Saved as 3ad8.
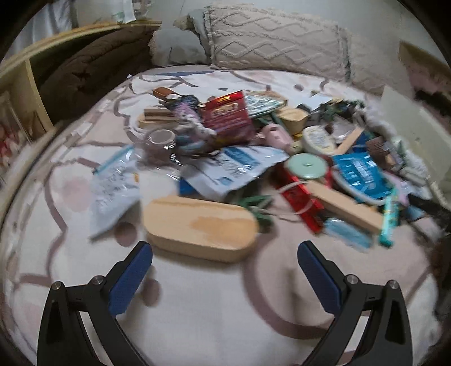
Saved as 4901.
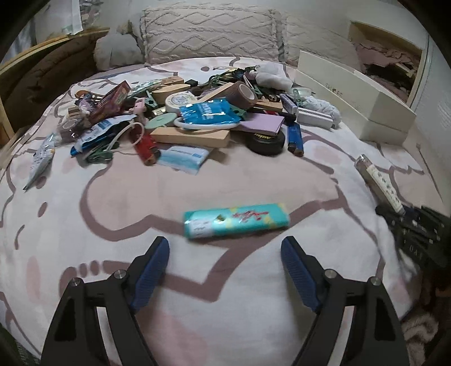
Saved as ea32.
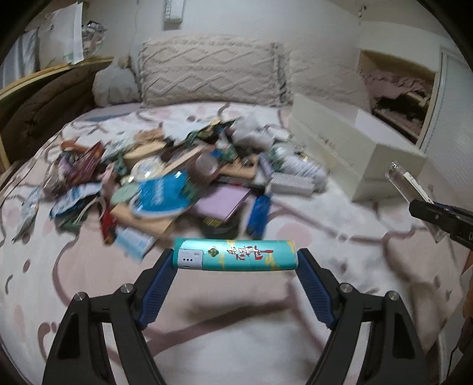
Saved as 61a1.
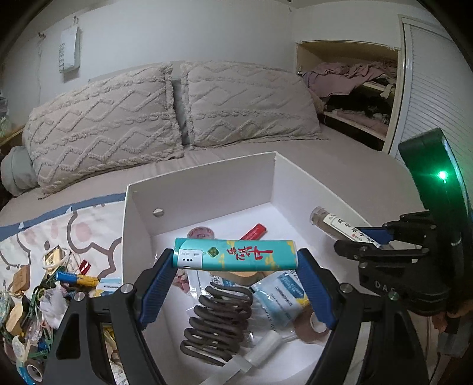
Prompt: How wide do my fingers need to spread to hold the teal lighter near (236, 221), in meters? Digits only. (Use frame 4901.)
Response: 0.020

